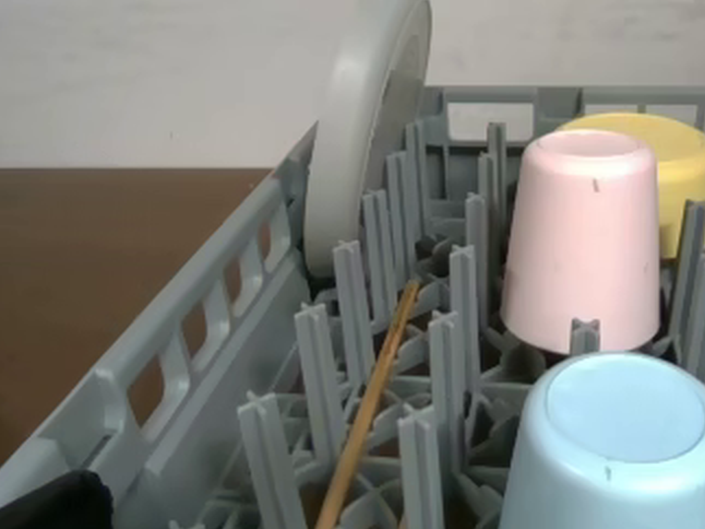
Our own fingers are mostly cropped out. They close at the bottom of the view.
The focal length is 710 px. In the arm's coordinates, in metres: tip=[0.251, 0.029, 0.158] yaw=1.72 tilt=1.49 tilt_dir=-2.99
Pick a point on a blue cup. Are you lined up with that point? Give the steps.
Blue cup: at (614, 497)
Going straight down, the gripper lands: below the image
Gap right in the image ≈ 0.039 m
Gap up in the image ≈ 0.060 m
Image right, in the arm's axes = (cos(yaw), sin(yaw)) = (cos(1.72), sin(1.72)) = (-0.149, 0.989)
Image up, in the arm's axes = (-sin(yaw), cos(yaw)) = (-0.989, -0.149)
Move = gap right × image right + gap up × image up = 0.039 × (-0.149, 0.989) + 0.060 × (-0.989, -0.149) = (-0.065, 0.030) m
Goal = tip + move = (0.251, 0.029) + (-0.065, 0.030) = (0.186, 0.059) m
Length of the move = √((-0.065)² + 0.030²) = 0.072 m
Lined up (within 0.02 m)? 0.072 ≥ 0.02, so no
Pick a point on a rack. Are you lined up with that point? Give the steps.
Rack: at (212, 342)
Going straight down, the gripper lands: below the image
Gap right in the image ≈ -0.107 m
Gap up in the image ≈ 0.184 m
Image right, in the arm's axes = (cos(yaw), sin(yaw)) = (cos(1.72), sin(1.72)) = (-0.149, 0.989)
Image up, in the arm's axes = (-sin(yaw), cos(yaw)) = (-0.989, -0.149)
Move = gap right × image right + gap up × image up = -0.107 × (-0.149, 0.989) + 0.184 × (-0.989, -0.149) = (-0.166, -0.133) m
Goal = tip + move = (0.251, 0.029) + (-0.166, -0.133) = (0.085, -0.104) m
Length of the move = √((-0.166)² + (-0.133)²) = 0.213 m
Lined up (within 0.02 m)? 0.213 ≥ 0.02, so no
